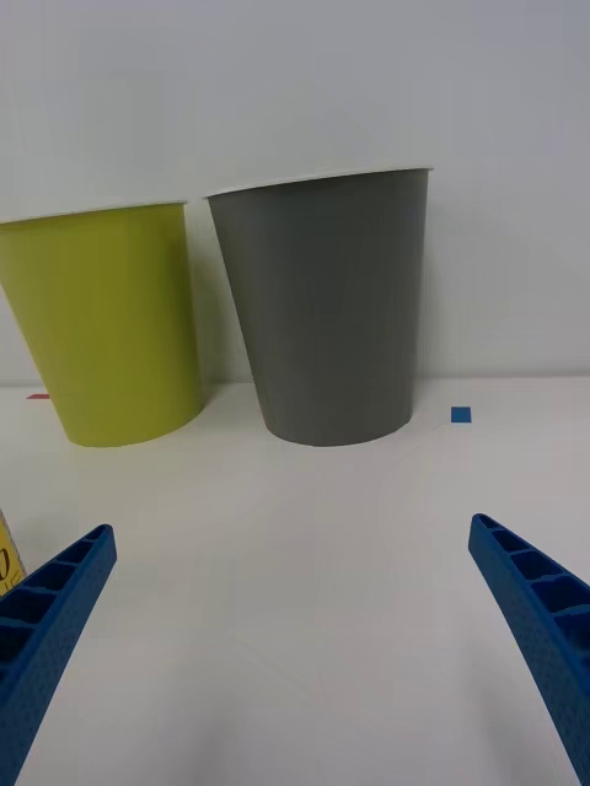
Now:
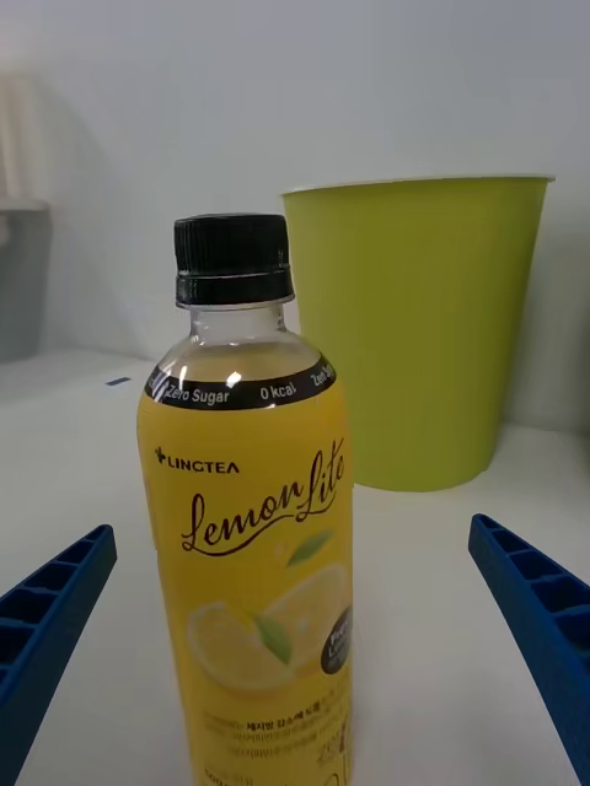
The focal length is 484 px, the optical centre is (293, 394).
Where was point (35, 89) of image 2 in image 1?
out of view
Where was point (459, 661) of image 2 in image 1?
[121, 531]
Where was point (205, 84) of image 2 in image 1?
out of view
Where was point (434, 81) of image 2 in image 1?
[105, 126]
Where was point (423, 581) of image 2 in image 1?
[116, 495]
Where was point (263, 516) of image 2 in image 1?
out of view
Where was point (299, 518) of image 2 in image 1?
out of view
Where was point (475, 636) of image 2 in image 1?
[137, 516]
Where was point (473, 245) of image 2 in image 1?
[117, 256]
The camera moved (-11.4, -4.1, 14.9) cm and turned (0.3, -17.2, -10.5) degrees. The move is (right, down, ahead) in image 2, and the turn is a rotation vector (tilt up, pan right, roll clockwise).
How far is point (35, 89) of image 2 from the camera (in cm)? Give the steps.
Same point in image 1: out of view, so can't triangulate
Depth by eye: about 75.1 cm
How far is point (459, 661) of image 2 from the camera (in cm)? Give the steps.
Same point in image 1: (121, 531)
Lens distortion: small
Corrected for the turn = (121, 531) rotated by (-0.3, 17.2, 10.5) degrees = (252, 506)
Disparity in x = 252 - 459 = -207 px
Pixels from centre = 252 - 293 = -41 px
Depth = (focal length * move right - pixels from centre * move ahead) / disparity = (484 * (-11.4) - (-41) * 14.9) / (-207) = (-5517.6 - (-610.9)) / (-207) = -4906.7 / (-207) = 23.7 cm
